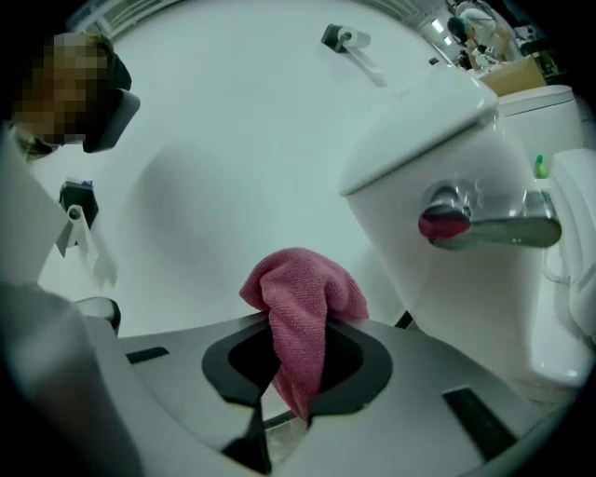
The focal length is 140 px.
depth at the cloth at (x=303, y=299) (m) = 0.084
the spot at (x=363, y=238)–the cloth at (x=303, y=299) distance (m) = 0.303
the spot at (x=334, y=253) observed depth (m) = 0.321
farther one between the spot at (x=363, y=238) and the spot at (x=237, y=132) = spot at (x=363, y=238)
